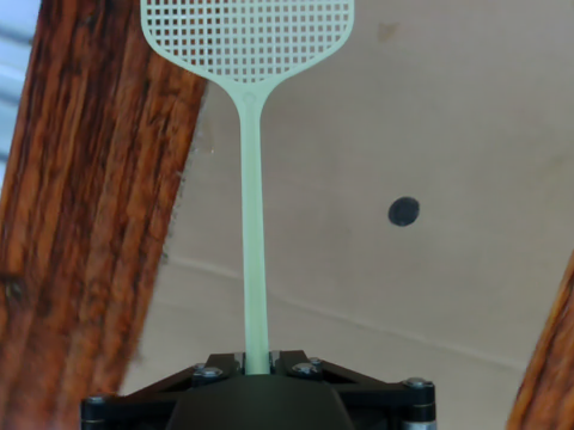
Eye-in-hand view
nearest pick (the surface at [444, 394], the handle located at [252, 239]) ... The handle located at [252, 239].
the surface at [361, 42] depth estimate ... 36.1cm.
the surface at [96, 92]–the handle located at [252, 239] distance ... 23.5cm.
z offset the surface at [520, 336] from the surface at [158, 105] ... 5.7cm.
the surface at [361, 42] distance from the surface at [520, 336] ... 24.5cm.
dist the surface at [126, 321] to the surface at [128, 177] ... 10.3cm.
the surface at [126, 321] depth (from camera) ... 37.8cm.
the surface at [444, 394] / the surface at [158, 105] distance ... 29.6cm.
